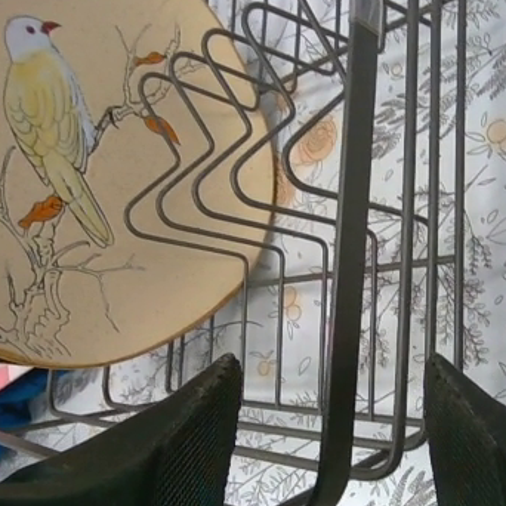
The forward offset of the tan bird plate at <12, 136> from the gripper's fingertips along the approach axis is 12 cm.
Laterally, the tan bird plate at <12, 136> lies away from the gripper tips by 13 cm to the left.
